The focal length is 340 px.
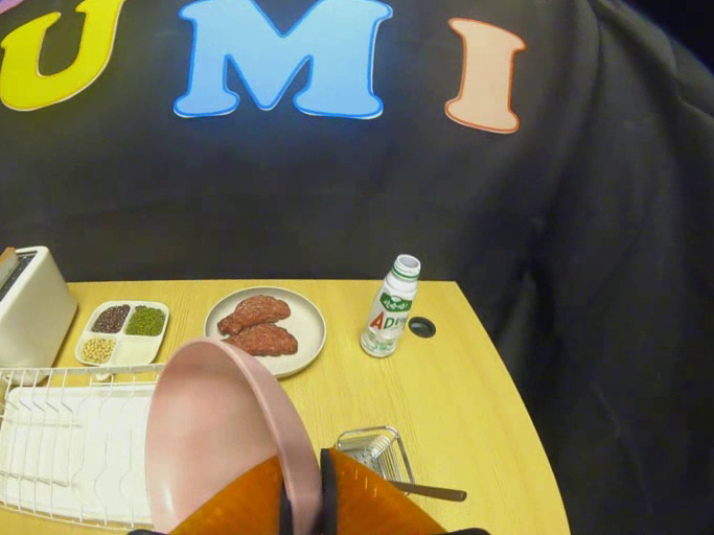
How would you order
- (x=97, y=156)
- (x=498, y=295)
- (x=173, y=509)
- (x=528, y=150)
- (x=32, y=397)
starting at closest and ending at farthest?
1. (x=173, y=509)
2. (x=32, y=397)
3. (x=97, y=156)
4. (x=528, y=150)
5. (x=498, y=295)

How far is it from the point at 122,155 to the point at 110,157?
0.085 ft

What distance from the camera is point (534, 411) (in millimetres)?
765

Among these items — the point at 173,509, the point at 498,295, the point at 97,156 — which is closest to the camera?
the point at 173,509

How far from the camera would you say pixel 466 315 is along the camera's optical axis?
70.0cm

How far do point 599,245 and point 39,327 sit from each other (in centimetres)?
109.3

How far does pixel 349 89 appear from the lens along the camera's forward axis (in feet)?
1.662

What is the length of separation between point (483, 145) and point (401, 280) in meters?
0.392

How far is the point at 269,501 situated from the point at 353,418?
0.391 m

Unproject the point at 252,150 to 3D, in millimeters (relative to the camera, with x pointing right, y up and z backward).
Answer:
(-170, 236, -542)

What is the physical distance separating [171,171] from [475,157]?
566 mm

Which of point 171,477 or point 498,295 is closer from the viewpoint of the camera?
point 171,477

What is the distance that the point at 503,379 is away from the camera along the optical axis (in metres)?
0.550

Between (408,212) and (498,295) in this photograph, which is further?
(498,295)

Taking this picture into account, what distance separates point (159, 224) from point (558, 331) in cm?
93.4

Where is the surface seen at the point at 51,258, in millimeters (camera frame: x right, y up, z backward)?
(-517, 46, -418)

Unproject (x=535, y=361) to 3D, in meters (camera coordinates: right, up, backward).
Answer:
(0.490, -0.263, -0.801)

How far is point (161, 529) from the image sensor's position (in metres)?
0.137

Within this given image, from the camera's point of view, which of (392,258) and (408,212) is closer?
(408,212)

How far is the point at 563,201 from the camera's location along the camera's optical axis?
28.22 inches

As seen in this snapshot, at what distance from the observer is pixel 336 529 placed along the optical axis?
0.222ft

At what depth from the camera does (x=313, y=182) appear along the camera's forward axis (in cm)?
60.4

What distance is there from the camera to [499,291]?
0.895 m
